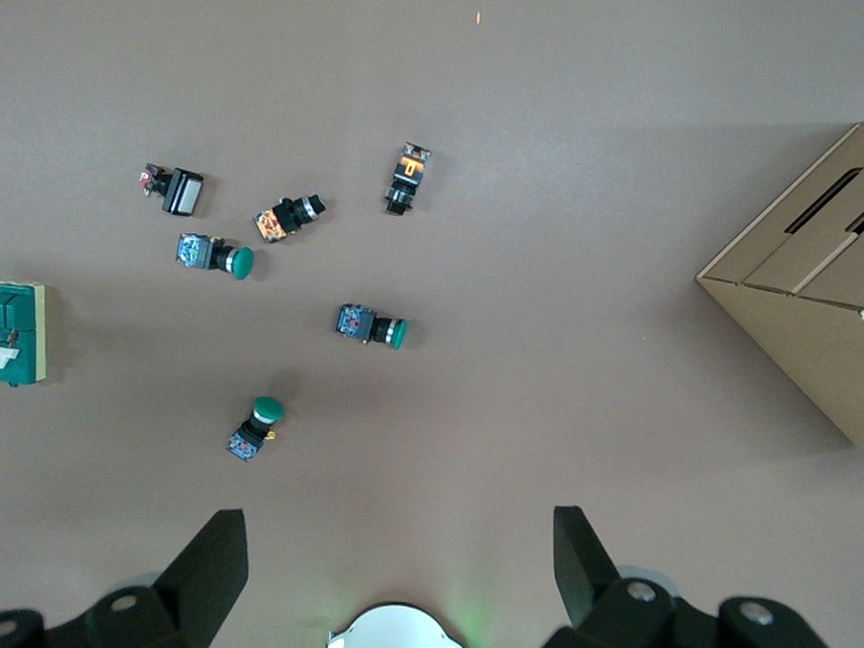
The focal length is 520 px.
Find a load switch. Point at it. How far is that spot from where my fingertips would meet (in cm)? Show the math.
Where the fingertips would meet: at (400, 516), depth ≈ 16.4 cm
Load switch: at (20, 335), depth ≈ 60.9 cm
Ahead = object depth − fingertip depth = 60.9 − 16.4 = 44.5 cm
Right of the fingertips ≈ -47.7 cm
Down from the fingertips ≈ -4.9 cm
Straight-line distance = √(ahead² + right² + down²) = √(44.5² + (-47.7)² + (-4.9)²) = 65.4 cm
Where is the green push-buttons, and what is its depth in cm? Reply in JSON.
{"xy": [371, 327], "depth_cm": 60.8}
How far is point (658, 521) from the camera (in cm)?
67.8
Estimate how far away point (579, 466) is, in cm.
66.5
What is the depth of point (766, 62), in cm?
57.1
